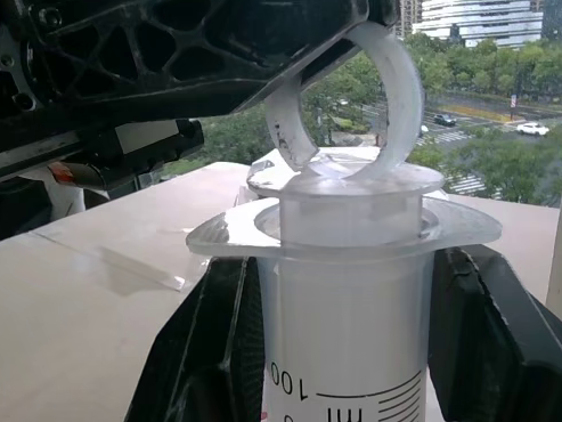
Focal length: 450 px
> Distance of the syringe seen at (x=348, y=325) from the lens? Report lengths in millimetres.
76 mm.
> Distance of the spot at pixel (x=501, y=316) from the lens? Report lengths in millimetres.
62 mm.
> Distance of the spot at pixel (x=216, y=83) from the lens? Report lengths in millimetres.
74 mm.
> Distance of the spot at pixel (x=55, y=374) from the lens? Report lengths in millimetres.
340 mm.
> Distance of the spot at pixel (x=108, y=240) from the lens? Report lengths in millimetres.
572 mm.
> Distance of the spot at pixel (x=368, y=278) from the lens? Report lengths in millimetres.
74 mm.
> What's the camera depth reading for the spot at pixel (x=381, y=33)? Report lengths in millimetres.
68 mm.
> The spot at pixel (x=216, y=337) closer than 90 mm to the lens? (Y/N)
Y.
